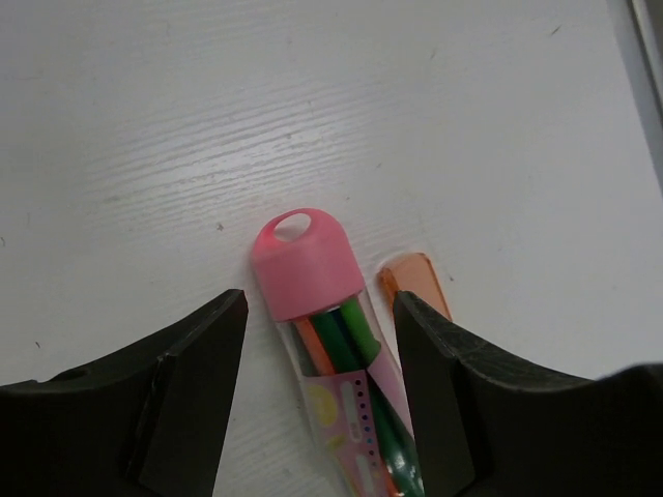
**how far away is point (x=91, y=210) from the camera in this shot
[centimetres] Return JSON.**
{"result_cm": 17.1}

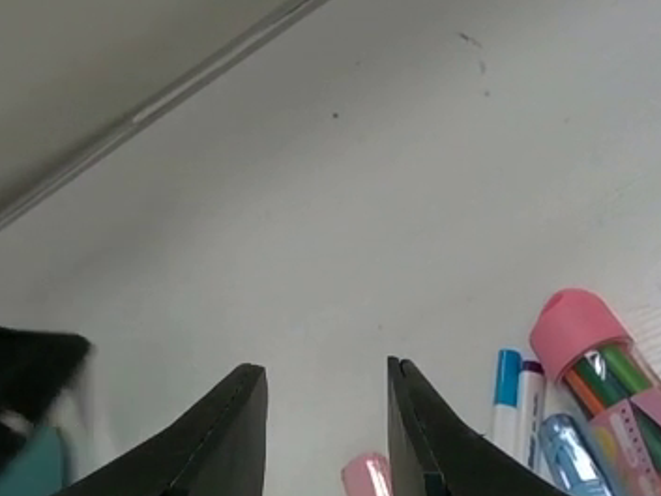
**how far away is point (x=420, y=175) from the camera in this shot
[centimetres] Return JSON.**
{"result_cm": 47.5}

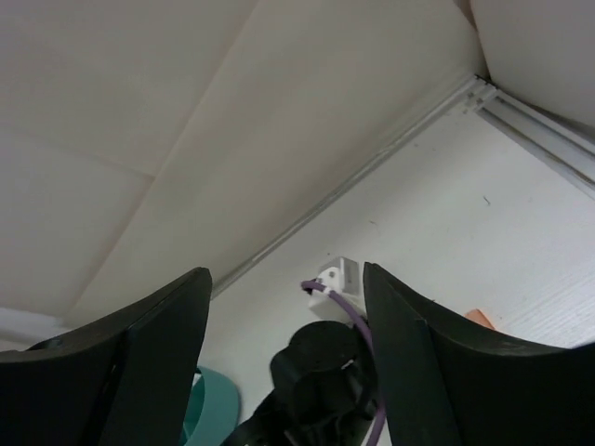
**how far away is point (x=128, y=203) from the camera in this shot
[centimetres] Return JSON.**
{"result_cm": 71.7}

